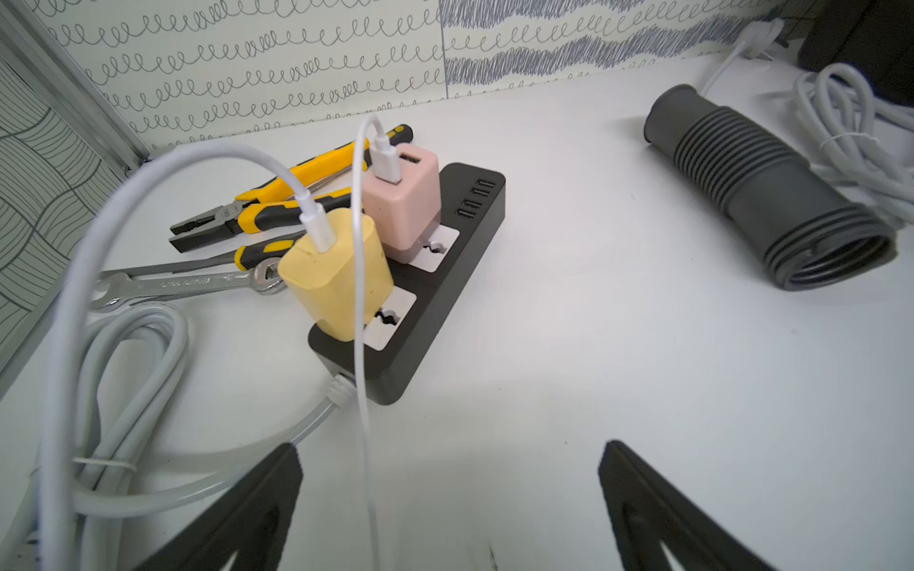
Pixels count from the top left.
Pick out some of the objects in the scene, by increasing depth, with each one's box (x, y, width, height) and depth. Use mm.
1. yellow charger: [278, 208, 116, 134], 126 mm
2. coiled white cable: [0, 303, 354, 268], 135 mm
3. white charging cable: [350, 114, 51, 457], 144 mm
4. pink charger: [363, 143, 78, 121], 155 mm
5. silver wrench: [90, 258, 195, 55], 211 mm
6. black power strip: [308, 163, 197, 241], 213 mm
7. yellow black screwdriver: [99, 229, 207, 50], 226 mm
8. yellow black pliers: [169, 124, 244, 128], 249 mm

